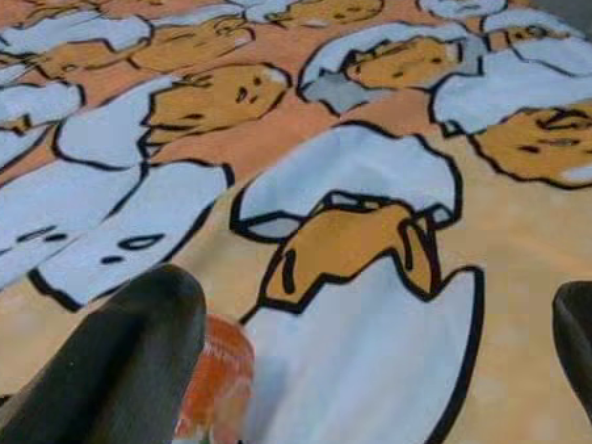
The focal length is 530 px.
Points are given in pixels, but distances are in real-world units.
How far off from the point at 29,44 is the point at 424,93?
1.586 ft

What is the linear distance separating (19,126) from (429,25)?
1.286ft

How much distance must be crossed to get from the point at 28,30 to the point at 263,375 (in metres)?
0.642

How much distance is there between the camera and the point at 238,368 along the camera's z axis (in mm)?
200

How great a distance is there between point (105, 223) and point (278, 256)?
11.6 centimetres

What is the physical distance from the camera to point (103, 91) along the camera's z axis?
506mm

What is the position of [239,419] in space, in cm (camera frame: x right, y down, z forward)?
(-2.1, 7.3, 19.5)

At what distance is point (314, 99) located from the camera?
0.432 metres

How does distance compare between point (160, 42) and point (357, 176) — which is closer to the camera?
point (357, 176)

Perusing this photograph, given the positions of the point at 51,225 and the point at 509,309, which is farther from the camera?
the point at 51,225

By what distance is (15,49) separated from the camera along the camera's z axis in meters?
0.637

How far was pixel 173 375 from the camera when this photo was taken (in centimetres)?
8.6

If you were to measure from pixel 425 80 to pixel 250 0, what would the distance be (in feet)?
1.162

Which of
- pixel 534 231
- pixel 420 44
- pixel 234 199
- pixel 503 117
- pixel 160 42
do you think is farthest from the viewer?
pixel 160 42

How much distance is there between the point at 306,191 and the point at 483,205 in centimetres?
10.2

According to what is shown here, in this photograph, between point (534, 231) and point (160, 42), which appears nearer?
point (534, 231)

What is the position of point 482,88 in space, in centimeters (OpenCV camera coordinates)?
(14.5, -10.3, 40.7)

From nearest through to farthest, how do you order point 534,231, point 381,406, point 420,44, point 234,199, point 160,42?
point 381,406
point 534,231
point 234,199
point 420,44
point 160,42

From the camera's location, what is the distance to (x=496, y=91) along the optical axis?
1.314 feet

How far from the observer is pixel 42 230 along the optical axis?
1.087 ft

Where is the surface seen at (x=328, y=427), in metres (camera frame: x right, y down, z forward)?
(0.012, 0.078, 0.199)

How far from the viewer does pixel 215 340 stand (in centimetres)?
19.7

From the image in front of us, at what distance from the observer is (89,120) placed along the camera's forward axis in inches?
17.95
